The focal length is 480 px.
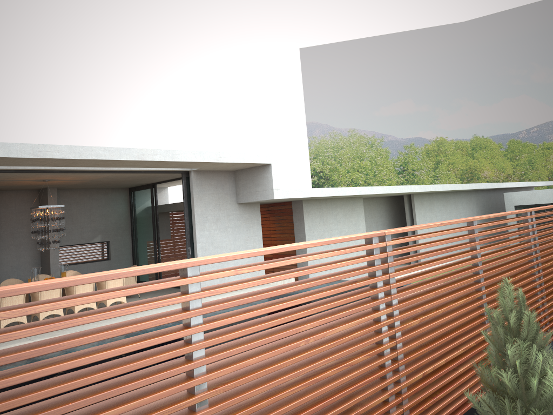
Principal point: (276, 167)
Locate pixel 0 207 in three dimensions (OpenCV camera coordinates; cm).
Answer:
(-778, 114, 1347)

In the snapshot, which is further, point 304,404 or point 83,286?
point 83,286

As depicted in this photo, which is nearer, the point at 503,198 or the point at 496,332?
the point at 496,332

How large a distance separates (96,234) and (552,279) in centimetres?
1291

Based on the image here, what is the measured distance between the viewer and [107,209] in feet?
51.4

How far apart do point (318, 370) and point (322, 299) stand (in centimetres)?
768

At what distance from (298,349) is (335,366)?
13.0 inches

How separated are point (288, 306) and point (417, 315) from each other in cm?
171

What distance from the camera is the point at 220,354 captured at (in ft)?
8.45

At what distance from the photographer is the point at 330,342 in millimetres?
3250

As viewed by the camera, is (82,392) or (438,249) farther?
(438,249)

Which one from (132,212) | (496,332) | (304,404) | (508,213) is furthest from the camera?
(132,212)

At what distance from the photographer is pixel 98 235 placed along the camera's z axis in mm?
15332

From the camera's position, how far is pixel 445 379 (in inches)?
168

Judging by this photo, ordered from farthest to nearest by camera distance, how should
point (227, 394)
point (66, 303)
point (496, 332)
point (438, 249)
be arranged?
point (438, 249), point (496, 332), point (227, 394), point (66, 303)

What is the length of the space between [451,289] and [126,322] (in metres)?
3.52

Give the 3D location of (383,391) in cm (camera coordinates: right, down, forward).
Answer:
(81, 171, 365)

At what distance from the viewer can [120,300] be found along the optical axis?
11356 mm

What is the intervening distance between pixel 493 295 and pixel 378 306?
7.00 ft

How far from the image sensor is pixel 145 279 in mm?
15489

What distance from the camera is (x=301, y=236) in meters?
15.3

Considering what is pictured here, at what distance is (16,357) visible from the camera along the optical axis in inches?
74.5

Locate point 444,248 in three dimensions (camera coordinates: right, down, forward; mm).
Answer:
(1654, 795, 4693)
